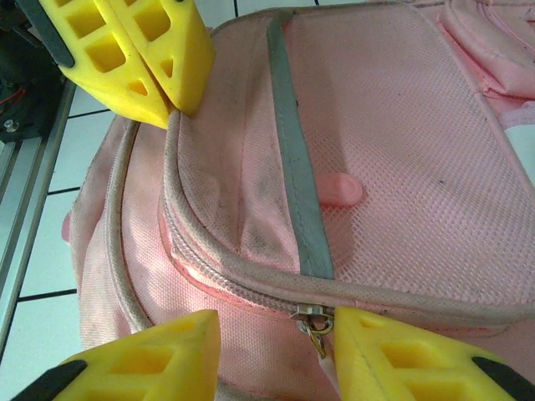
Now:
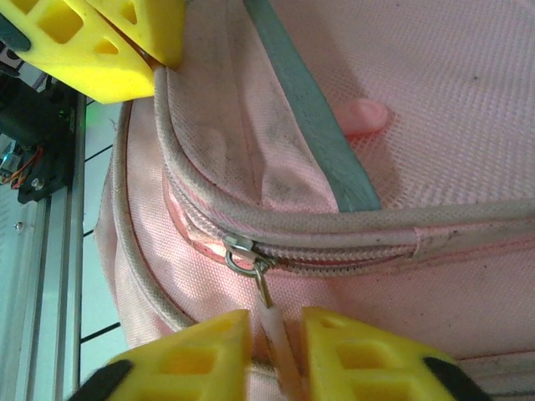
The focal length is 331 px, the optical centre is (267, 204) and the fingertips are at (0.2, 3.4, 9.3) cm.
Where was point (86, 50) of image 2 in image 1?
[121, 84]
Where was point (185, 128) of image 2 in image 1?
[189, 172]
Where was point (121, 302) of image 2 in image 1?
[86, 286]
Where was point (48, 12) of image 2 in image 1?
[98, 42]
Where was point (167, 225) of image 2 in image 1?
[154, 237]
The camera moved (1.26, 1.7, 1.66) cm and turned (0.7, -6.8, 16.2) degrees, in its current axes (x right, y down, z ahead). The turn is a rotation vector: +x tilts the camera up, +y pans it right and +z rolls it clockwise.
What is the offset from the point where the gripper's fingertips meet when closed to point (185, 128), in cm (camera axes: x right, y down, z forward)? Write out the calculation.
In image 1: (189, 172)
Lens distortion: small
Corrected for the turn = (189, 172) rotated by (-0.7, 6.8, -16.2) degrees = (224, 194)
Parallax in y = 194 - 128 = 66 px
Pixels from centre = 194 - 204 = -10 px
Depth = (focal length * move down - pixels from centre * move ahead) / parallax = (331 * 1.7 - (-10) * 1.66) / 66 = (562.7 - (-16.6)) / 66 = 579.3 / 66 = 8.8 cm
Right of the camera = (x - centre x) * depth / focal length = (185 - 267) * 8.8 / 331 = -2.2 cm
Down from the camera = (y - centre y) * depth / focal length = (128 - 204) * 8.8 / 331 = -2.0 cm
Offset = (right, down, depth) - fingertips = (-2.2, -2.0, 8.8) - (0.2, 3.4, 9.3) = (-2.4, -5.4, -0.5) cm
Between the fingers? no
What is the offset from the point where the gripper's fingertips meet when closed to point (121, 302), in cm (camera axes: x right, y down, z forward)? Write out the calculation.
In image 1: (86, 286)
Lens distortion: small
Corrected for the turn = (86, 286) rotated by (-0.7, 6.8, -16.2) degrees = (162, 326)
Parallax in x = 162 - 121 = 41 px
Pixels from centre = 162 - 267 = -105 px
Depth = (focal length * move right - pixels from centre * move ahead) / parallax = (331 * 1.26 - (-105) * 1.66) / 41 = (417.06 - (-174.3)) / 41 = 591.36 / 41 = 14.4 cm
Right of the camera = (x - centre x) * depth / focal length = (121 - 267) * 14.4 / 331 = -6.4 cm
Down from the camera = (y - centre y) * depth / focal length = (302 - 204) * 14.4 / 331 = 4.3 cm
Offset = (right, down, depth) - fingertips = (-6.4, 4.3, 14.4) - (0.2, 3.4, 9.3) = (-6.6, 0.9, 5.1) cm
Between the fingers? no
